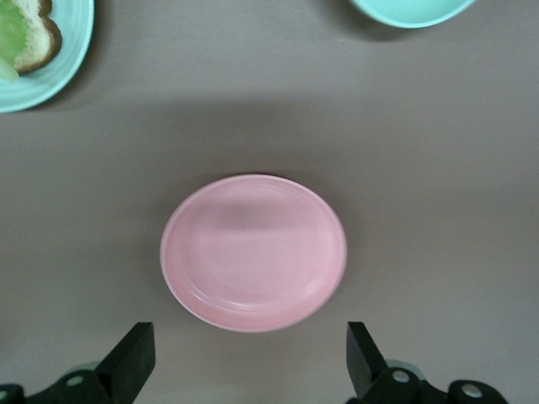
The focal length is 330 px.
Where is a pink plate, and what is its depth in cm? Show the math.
Position in the image: (253, 246)
Endpoints: (161, 252), (345, 252)
Apparent size = 345 - 161 = 184 px
True size ≈ 19.7 cm
Depth = focal length · true size / apparent size = 330 · 19.7 / 184 = 35.3 cm
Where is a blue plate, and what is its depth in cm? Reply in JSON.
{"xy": [72, 16], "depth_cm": 26.4}
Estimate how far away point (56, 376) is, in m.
0.425
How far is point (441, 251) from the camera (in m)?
0.397
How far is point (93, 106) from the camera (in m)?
0.300
